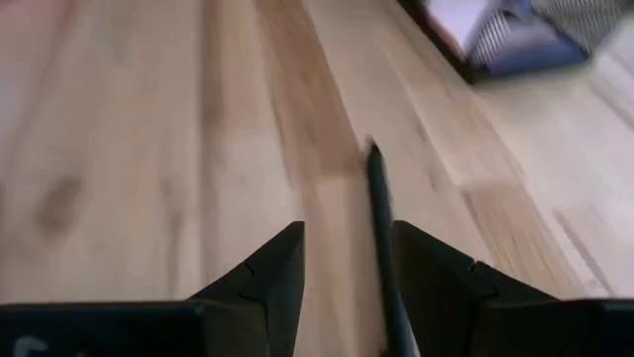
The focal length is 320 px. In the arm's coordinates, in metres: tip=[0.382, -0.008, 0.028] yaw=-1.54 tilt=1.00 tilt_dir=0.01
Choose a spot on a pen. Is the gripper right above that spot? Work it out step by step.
Pen: at (381, 261)
Spot straight below the gripper: (345, 276)
Gap right in the picture ≈ 0.017 m
Gap up in the picture ≈ 0.006 m
Picture right, in the arm's axes = (cos(yaw), sin(yaw)) = (cos(-1.54), sin(-1.54)) = (0.031, -1.000)
Picture up, in the arm's axes = (-sin(yaw), cos(yaw)) = (1.000, 0.031)
Move = gap right × picture right + gap up × picture up = 0.017 × (0.031, -1.000) + 0.006 × (1.000, 0.031) = (0.007, -0.017) m
Goal = tip + move = (0.382, -0.008) + (0.007, -0.017) = (0.389, -0.025) m
Distance to move = √(0.007² + (-0.017)²) = 0.018 m
Lined up (within 0.02 m)? 0.018 < 0.02, so yes
